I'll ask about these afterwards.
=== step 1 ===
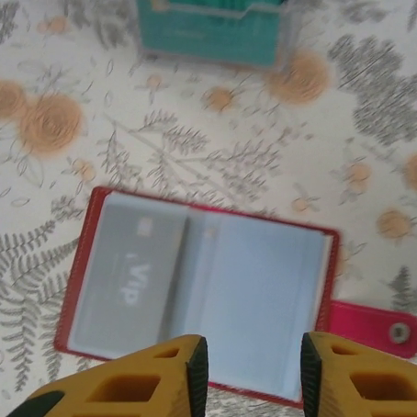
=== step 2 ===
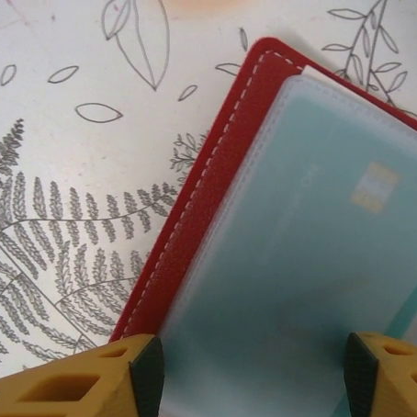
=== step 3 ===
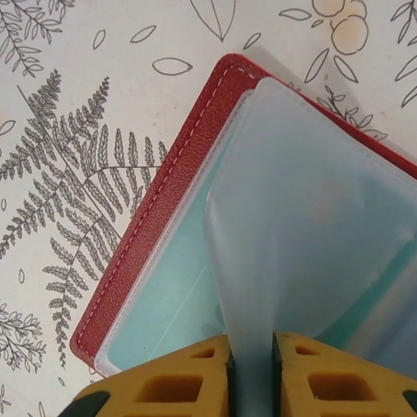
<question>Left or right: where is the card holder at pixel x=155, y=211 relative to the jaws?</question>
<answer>Left.</answer>
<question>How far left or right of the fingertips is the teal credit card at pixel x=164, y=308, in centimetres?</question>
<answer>3 cm left.</answer>
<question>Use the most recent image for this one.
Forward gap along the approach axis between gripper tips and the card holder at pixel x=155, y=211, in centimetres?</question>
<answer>3 cm.</answer>
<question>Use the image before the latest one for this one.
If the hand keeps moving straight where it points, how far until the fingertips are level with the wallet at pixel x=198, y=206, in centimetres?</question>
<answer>2 cm.</answer>
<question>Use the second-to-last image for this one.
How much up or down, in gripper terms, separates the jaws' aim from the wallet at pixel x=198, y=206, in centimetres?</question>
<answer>3 cm up.</answer>
